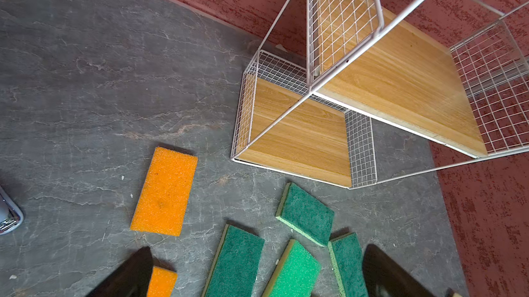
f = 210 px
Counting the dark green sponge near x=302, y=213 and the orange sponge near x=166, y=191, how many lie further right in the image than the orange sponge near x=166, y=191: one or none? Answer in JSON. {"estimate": "one"}
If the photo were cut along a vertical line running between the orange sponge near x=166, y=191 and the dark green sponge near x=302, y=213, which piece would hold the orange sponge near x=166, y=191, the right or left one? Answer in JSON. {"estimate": "left"}
